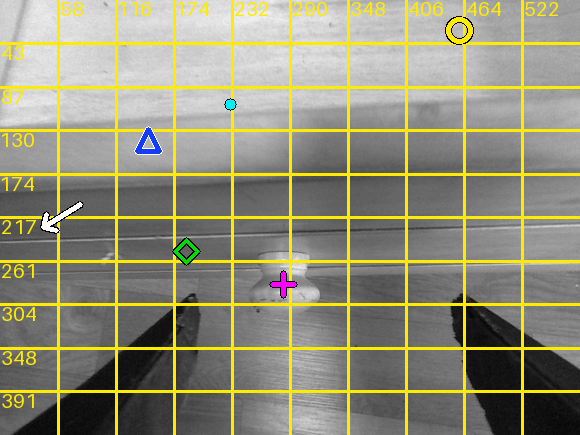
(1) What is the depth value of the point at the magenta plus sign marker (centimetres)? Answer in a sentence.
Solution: It's roughly 11.9 centimetres from the lens.
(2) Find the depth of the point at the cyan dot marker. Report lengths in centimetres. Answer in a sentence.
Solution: I'd estimate 19.0 centimetres.
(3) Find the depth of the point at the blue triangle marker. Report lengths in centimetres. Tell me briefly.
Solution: Roughly 6.7 centimetres from the viewpoint.
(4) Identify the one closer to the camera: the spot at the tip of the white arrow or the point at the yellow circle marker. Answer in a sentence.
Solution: That would be the spot at the tip of the white arrow.
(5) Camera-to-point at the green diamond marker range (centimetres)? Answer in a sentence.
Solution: It's about 12.4 centimetres away.
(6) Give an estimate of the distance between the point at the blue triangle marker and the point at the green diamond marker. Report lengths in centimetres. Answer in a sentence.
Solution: It comes to 6.3 centimetres.
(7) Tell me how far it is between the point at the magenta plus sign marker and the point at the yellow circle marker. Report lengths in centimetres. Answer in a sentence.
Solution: The distance is about 16.6 centimetres.
